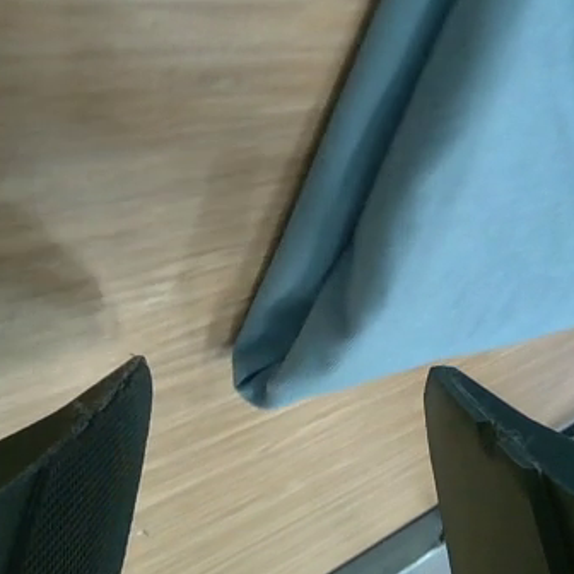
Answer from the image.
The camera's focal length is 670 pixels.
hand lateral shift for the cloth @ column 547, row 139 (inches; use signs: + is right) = +3
